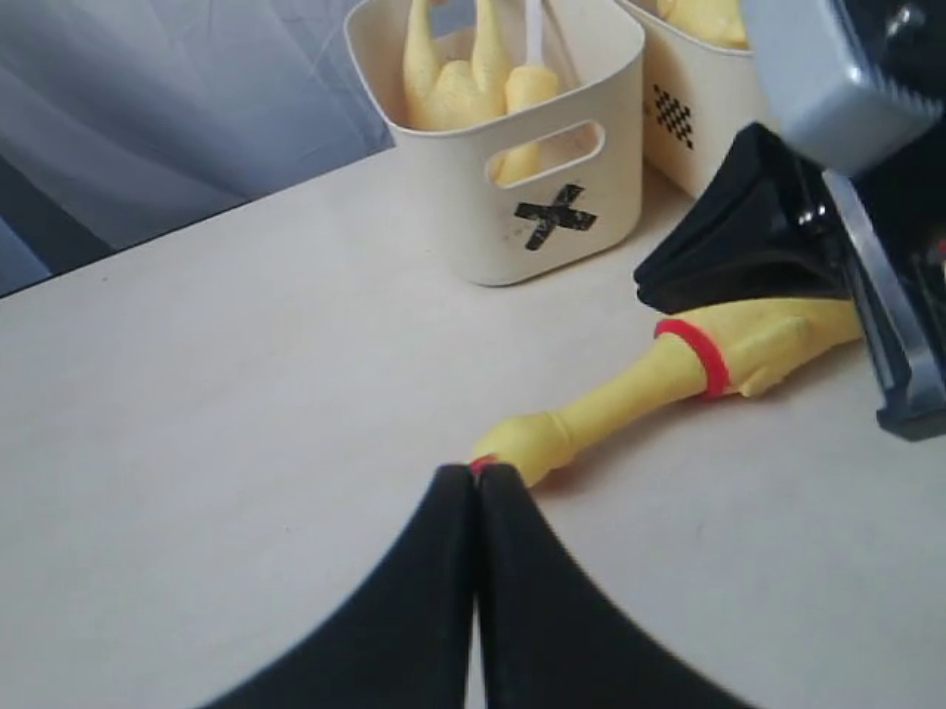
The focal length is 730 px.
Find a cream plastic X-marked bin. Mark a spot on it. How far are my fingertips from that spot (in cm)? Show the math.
Where the fingertips would meet: pixel (481, 514), depth ≈ 12.0 cm
Cream plastic X-marked bin: pixel (494, 247), depth ≈ 50.4 cm
Ahead = object depth - fingertip depth = 50.4 - 12.0 = 38.4 cm
Right of the fingertips ≈ 1.5 cm
Down from the fingertips ≈ -8.3 cm
Distance = √(ahead² + right² + down²) = √(38.4² + 1.5² + (-8.3)²) = 39.3 cm
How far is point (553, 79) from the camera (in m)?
0.56
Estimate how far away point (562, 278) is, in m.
0.54
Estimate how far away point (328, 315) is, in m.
0.56
